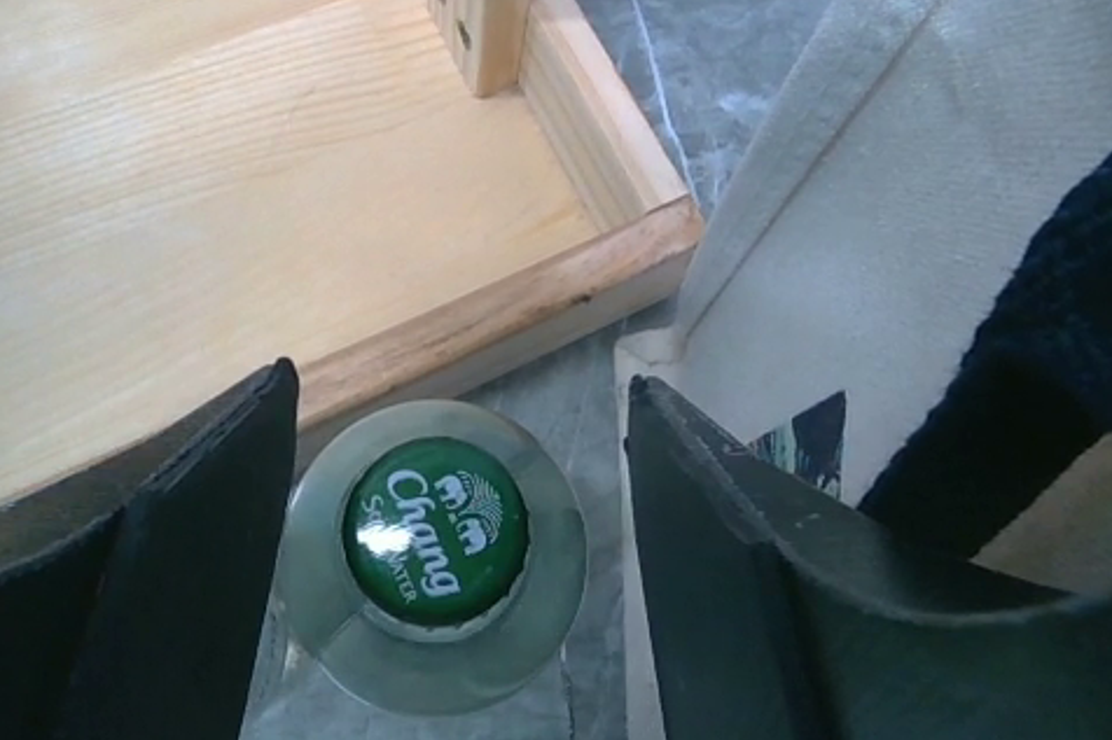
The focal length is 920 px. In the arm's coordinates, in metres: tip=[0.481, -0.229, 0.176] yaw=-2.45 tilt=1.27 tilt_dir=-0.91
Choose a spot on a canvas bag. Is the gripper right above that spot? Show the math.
Canvas bag: pixel (970, 19)
Spot straight below the gripper: (428, 522)
Error right in the picture ≈ 0.058 m
Error up in the picture ≈ 0.034 m
Picture right, in the arm's axes = (cos(yaw), sin(yaw)) = (cos(-2.45), sin(-2.45)) = (-0.770, -0.638)
Picture up, in the arm's axes = (-sin(yaw), cos(yaw)) = (0.638, -0.770)
Move = error right · picture right + error up · picture up = 0.058 · (-0.770, -0.638) + 0.034 · (0.638, -0.770) = (-0.023, -0.063) m
New position = tip + move = (0.481, -0.229) + (-0.023, -0.063) = (0.458, -0.292) m
Distance to move = √((-0.023)² + (-0.063)²) = 0.067 m
Lined up (within 0.02 m)? 0.067 ≥ 0.02, so no
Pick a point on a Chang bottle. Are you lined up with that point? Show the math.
Chang bottle: pixel (433, 526)
Spot straight below the gripper: (428, 522)
Error right in the picture ≈ -0.005 m
Error up in the picture ≈ -0.023 m
Picture right, in the arm's axes = (cos(yaw), sin(yaw)) = (cos(-2.45), sin(-2.45)) = (-0.770, -0.638)
Picture up, in the arm's axes = (-sin(yaw), cos(yaw)) = (0.638, -0.770)
Move = error right · picture right + error up · picture up = -0.005 · (-0.770, -0.638) + (-0.023) · (0.638, -0.770) = (-0.011, 0.021) m
New position = tip + move = (0.481, -0.229) + (-0.011, 0.021) = (0.470, -0.208) m
Distance to move = √((-0.011)² + 0.021²) = 0.024 m
Lined up (within 0.02 m)? 0.024 ≥ 0.02, so no
